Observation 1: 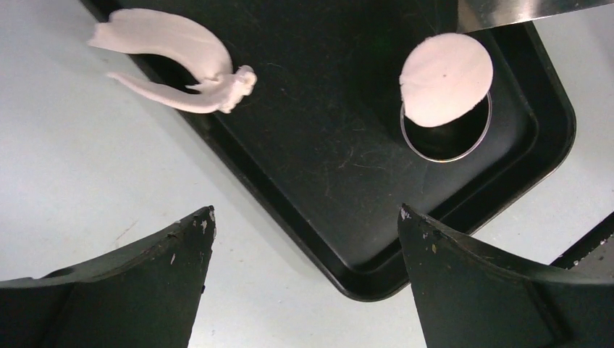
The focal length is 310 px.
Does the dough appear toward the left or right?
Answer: Right
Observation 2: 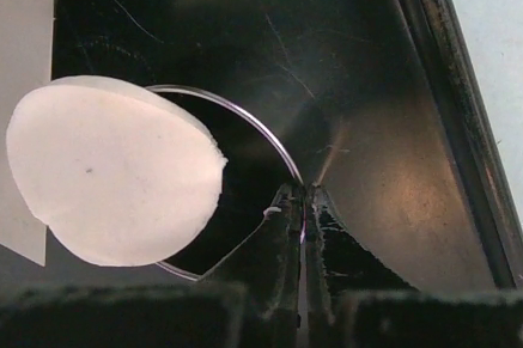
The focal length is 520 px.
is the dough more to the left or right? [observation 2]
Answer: Left
